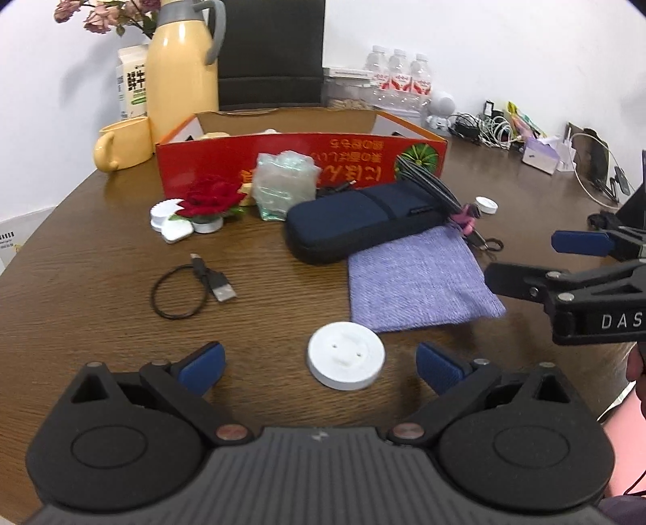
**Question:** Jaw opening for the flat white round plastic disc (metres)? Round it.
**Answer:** 0.04 metres

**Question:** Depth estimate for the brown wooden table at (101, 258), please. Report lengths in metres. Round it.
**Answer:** 0.22 metres

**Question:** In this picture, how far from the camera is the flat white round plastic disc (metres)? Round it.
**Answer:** 0.15 metres

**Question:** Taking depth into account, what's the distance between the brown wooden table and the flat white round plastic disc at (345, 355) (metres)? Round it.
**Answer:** 0.23 metres

